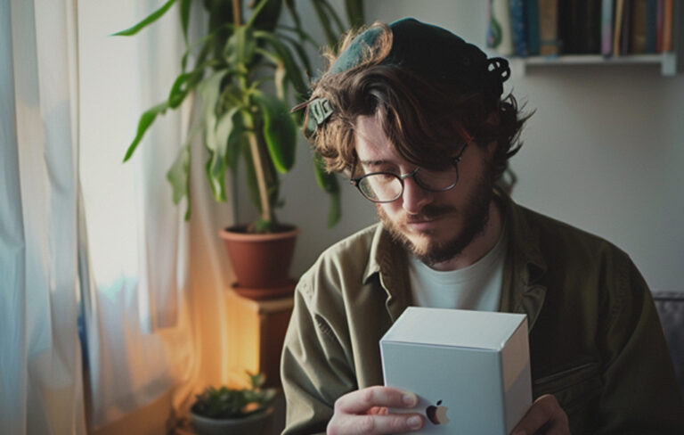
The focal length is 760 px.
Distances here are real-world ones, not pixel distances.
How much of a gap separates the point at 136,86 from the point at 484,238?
1183 mm

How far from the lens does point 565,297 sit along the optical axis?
1274mm

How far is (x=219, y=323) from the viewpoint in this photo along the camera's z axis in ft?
8.30

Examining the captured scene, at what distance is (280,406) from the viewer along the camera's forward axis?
2.43 meters

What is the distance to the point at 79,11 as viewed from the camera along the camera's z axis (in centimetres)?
191

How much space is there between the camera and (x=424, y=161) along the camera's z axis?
115 centimetres

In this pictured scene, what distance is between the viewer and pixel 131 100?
207cm

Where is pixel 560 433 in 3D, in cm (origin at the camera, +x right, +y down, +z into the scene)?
(30, 29, 104)

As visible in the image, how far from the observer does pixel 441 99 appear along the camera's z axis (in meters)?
1.16

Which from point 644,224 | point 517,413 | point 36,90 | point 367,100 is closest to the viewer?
point 517,413

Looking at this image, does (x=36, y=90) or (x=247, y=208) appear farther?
(x=247, y=208)

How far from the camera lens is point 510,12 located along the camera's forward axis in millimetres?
2320

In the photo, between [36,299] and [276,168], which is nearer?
[36,299]

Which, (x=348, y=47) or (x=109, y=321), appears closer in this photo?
(x=348, y=47)

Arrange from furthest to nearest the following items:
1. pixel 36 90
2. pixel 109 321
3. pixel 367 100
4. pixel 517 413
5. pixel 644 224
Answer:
pixel 644 224 > pixel 109 321 > pixel 36 90 > pixel 367 100 > pixel 517 413

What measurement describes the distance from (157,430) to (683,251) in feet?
5.72

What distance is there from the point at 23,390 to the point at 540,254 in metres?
1.09

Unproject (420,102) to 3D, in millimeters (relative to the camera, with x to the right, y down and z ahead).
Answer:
(119, -173, 1149)

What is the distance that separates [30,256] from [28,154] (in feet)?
0.75

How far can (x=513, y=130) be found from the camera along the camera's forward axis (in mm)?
1378

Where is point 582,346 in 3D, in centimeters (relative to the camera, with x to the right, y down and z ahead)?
(40, 21, 126)

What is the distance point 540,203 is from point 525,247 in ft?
4.30

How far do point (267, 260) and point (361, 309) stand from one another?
1.05 metres
